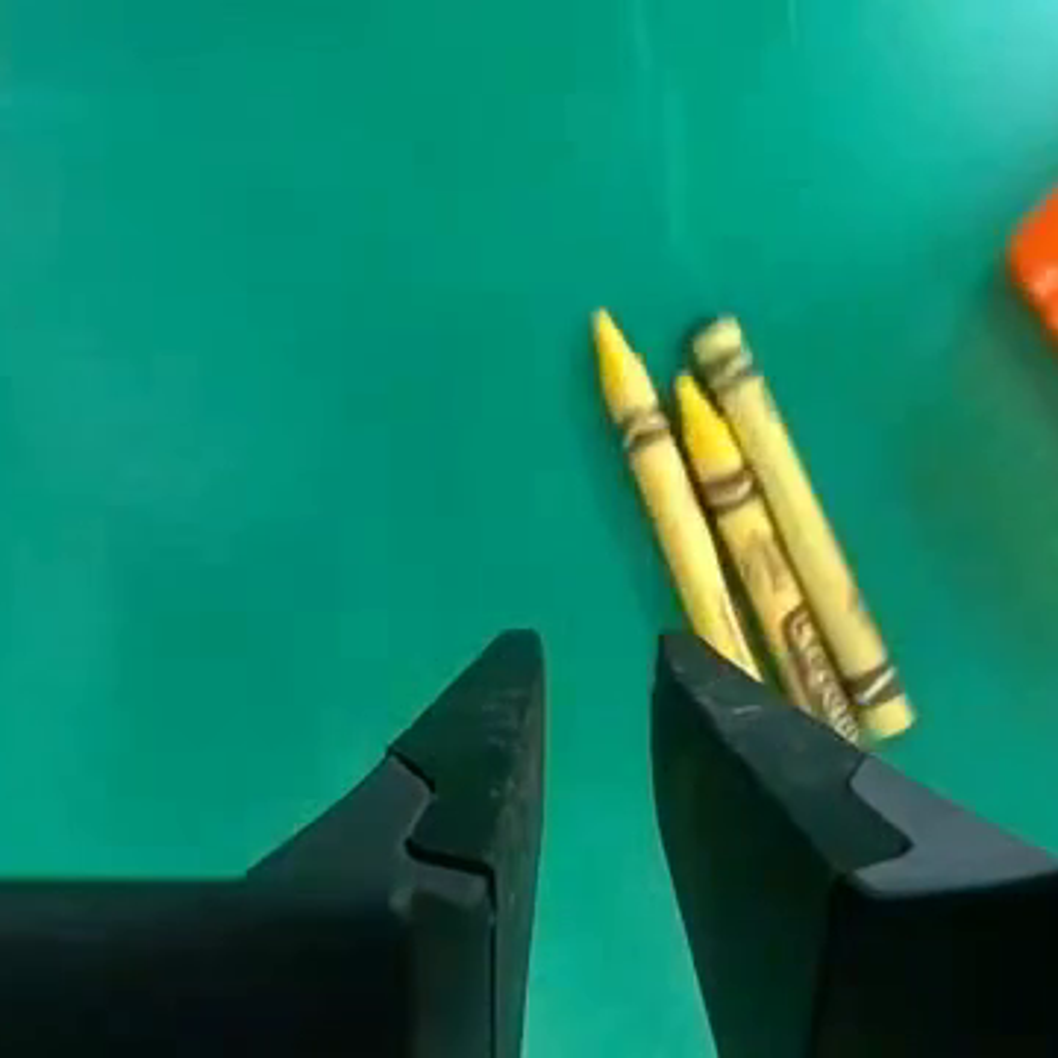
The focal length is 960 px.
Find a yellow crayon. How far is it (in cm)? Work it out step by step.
Pixel: (721, 354)
Opposite edges: (709, 327), (896, 733)
Apparent span = √((896 - 709)² + (733 - 327)²) = 447 px
Actual span ≈ 7.6 cm
Depth = focal length · actual span / apparent span = 960 · 7.6 / 447 = 16.3 cm
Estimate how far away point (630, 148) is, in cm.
17.2
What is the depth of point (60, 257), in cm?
16.4
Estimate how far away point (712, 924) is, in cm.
8.5
